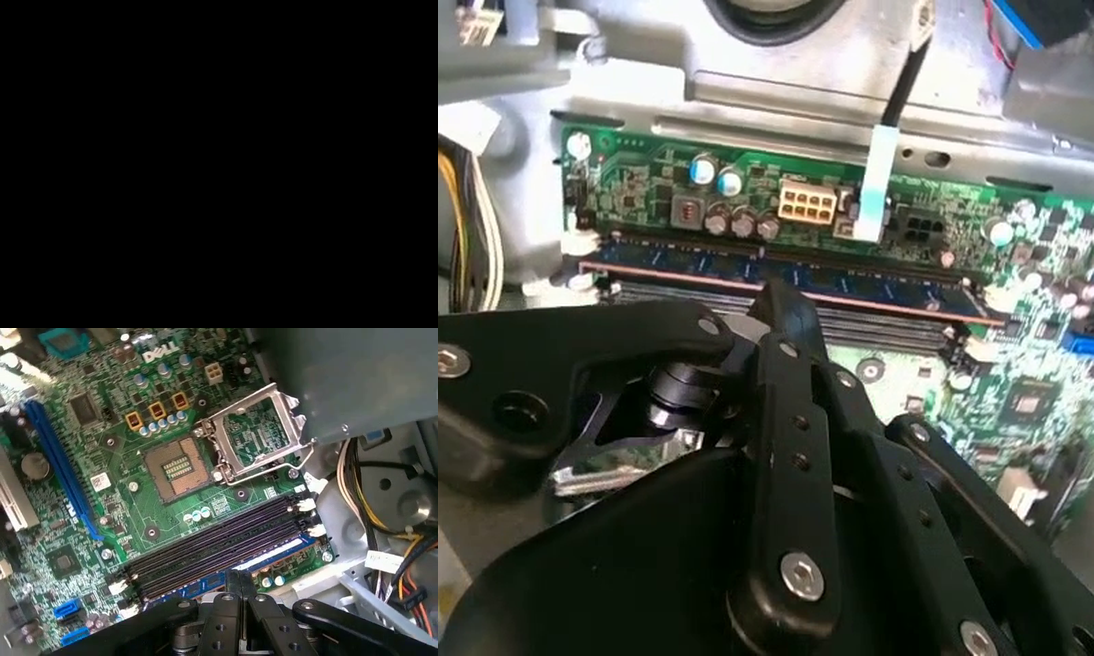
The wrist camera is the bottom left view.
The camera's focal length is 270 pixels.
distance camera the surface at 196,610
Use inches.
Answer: About 4.2 inches.
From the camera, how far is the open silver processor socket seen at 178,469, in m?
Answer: 0.206 metres or so.
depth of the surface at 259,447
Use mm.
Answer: Approximately 207 millimetres.
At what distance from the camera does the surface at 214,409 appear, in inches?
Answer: Depth: 8.0 inches.
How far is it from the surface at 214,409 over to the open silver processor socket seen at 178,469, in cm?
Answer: Close to 5.3 centimetres.
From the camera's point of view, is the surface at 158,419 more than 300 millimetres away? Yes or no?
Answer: no
